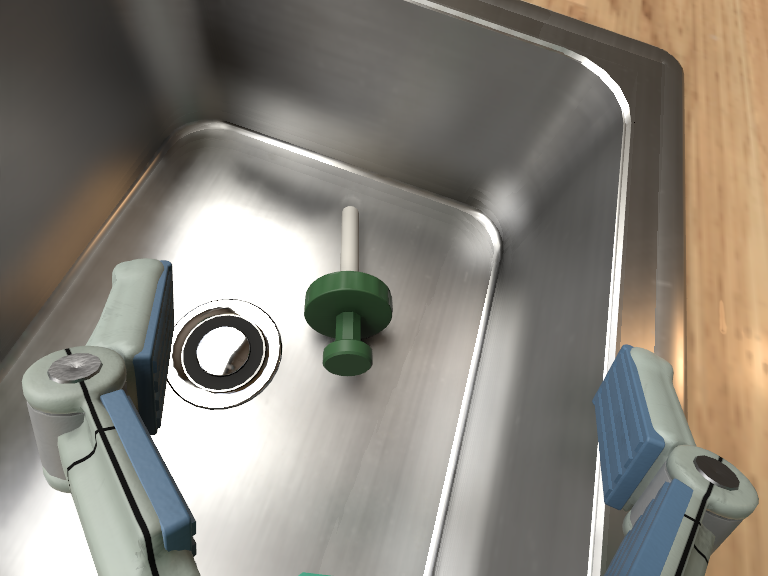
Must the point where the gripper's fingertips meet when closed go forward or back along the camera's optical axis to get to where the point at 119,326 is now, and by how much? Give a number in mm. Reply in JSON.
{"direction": "back", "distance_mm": 38}

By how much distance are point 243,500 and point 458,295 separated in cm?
24.0

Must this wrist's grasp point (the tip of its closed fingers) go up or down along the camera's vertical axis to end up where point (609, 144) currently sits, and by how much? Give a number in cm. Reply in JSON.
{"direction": "up", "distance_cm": 10.8}

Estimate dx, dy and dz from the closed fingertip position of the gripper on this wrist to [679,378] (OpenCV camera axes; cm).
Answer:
(13.3, 2.8, 7.4)

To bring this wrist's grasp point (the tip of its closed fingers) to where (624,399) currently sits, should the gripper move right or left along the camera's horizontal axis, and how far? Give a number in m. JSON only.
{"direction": "right", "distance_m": 0.057}

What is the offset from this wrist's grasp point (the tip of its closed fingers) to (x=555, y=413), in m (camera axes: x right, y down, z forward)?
(0.087, 0.052, 0.102)

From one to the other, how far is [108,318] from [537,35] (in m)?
0.316

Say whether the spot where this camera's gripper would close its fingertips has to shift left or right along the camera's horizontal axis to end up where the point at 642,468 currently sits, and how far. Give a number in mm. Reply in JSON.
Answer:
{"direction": "right", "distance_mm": 52}

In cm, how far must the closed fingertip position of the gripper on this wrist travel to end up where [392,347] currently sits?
24.6

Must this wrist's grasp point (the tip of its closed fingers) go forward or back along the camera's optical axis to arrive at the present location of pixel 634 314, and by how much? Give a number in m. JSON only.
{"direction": "forward", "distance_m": 0.087}

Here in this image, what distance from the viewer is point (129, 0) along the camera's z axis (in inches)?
12.83

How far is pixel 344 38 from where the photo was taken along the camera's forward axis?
0.331 m

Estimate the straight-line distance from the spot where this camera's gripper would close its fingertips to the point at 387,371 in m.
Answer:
0.240

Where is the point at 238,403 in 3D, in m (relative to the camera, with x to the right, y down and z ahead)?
(-0.112, 0.089, 0.332)

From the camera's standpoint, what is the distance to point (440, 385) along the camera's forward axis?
36.1 centimetres

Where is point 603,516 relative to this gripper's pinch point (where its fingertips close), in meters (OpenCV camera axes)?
(0.083, 0.077, 0.046)

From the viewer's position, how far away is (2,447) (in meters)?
0.300

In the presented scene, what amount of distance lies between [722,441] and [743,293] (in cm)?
8.5

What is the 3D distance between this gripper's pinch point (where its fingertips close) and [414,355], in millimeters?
248

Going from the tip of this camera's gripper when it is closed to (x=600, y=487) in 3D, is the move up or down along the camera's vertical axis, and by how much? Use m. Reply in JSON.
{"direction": "down", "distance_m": 0.068}
